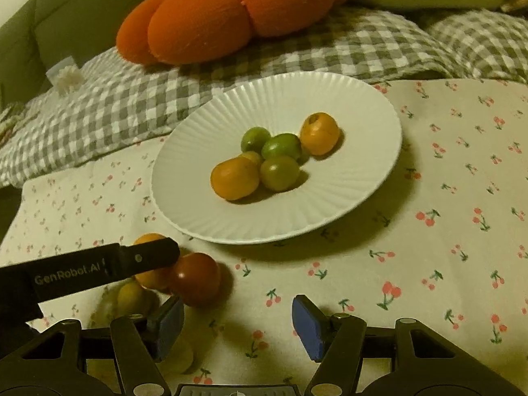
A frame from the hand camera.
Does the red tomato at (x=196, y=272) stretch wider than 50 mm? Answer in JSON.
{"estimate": false}
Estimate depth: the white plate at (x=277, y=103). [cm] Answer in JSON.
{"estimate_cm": 28.8}
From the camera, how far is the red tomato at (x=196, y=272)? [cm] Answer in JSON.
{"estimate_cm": 19.6}
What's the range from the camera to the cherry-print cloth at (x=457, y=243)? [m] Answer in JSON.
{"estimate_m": 0.164}
